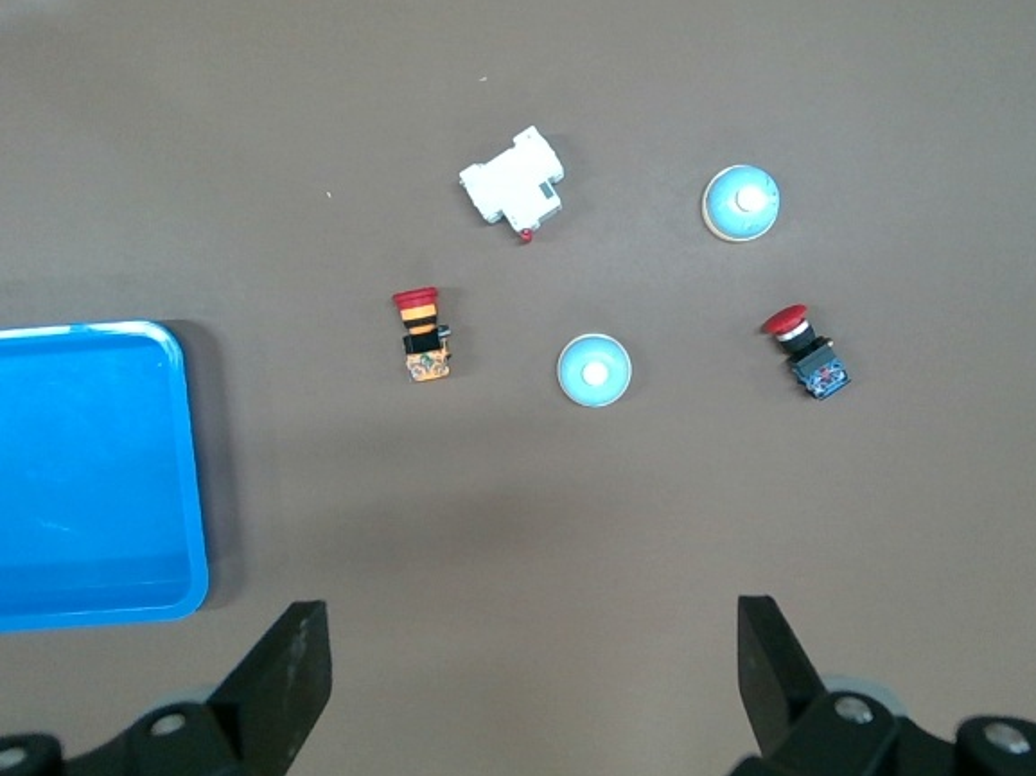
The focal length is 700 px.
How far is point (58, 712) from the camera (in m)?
0.64
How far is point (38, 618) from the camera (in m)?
0.60
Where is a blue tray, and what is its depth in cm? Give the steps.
Pixel: (101, 525)
Endpoints: (85, 326), (105, 624)
Size in pixels = √((105 − 85)² + (624 − 326)²) = 299 px
Actual size ≈ 26.1 cm
Distance = focal length × actual size ÷ size in pixels = 700 × 26.1 ÷ 299 = 61.1 cm
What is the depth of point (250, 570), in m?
0.63
